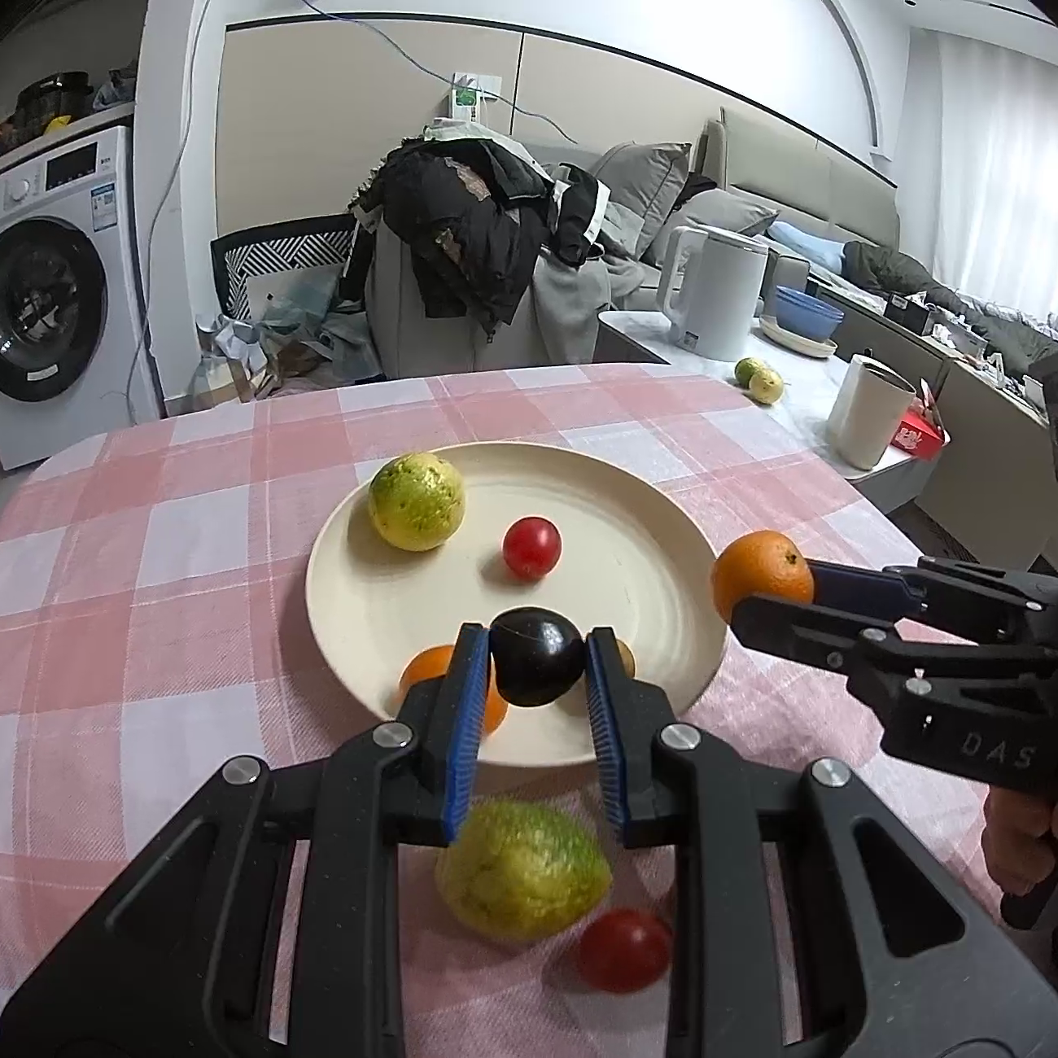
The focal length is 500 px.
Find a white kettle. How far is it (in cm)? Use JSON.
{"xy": [710, 313], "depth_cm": 75.7}
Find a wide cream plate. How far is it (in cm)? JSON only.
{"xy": [633, 567], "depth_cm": 26.6}
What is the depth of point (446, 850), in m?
0.121
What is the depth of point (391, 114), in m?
1.234
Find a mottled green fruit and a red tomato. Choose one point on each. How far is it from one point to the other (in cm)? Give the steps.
Mottled green fruit: pixel (417, 494), depth ~ 22.9 cm
Red tomato: pixel (534, 545), depth ~ 23.9 cm
Difference in the image plane ~ 6.0 cm
Depth difference = 23.9 - 22.9 = 1.0 cm
Distance = sqrt(difference in the image plane**2 + depth difference**2) = sqrt(6.0**2 + 1.0**2) = 6.1 cm
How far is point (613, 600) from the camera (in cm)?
24.9
